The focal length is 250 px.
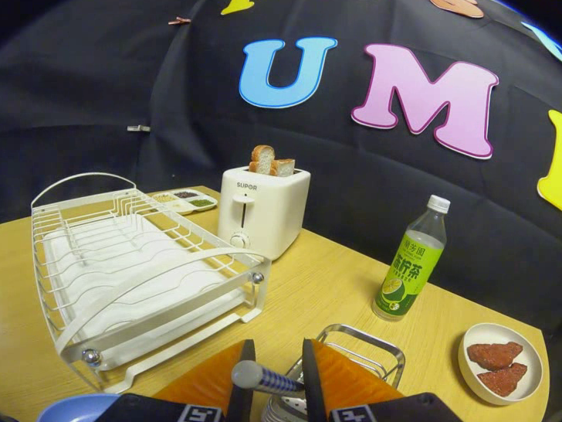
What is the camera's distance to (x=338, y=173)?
59.8 centimetres

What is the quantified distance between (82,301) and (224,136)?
0.658 m

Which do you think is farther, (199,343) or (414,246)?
(414,246)

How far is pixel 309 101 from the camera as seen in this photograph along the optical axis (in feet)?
1.939

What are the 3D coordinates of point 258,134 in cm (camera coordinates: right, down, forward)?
(-6.2, -24.8, 68.6)

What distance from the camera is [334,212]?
2.040 ft

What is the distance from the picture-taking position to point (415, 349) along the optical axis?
0.839 ft

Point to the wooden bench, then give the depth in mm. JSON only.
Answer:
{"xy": [326, 285], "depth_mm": 403}

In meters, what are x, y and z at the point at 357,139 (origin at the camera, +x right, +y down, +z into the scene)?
(0.178, -0.197, 0.557)

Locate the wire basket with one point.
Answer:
(372, 342)

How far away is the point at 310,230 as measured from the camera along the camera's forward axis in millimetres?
666

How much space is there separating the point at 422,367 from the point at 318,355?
0.235m

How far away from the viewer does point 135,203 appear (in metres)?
0.499

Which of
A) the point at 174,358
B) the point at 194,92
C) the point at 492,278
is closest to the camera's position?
the point at 174,358

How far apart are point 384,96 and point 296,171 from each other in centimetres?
29.8

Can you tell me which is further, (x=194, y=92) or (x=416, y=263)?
(x=194, y=92)

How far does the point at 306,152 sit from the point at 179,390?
62.2 cm

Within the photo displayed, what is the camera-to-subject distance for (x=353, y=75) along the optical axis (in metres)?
0.520

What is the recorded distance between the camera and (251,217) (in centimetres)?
38.8
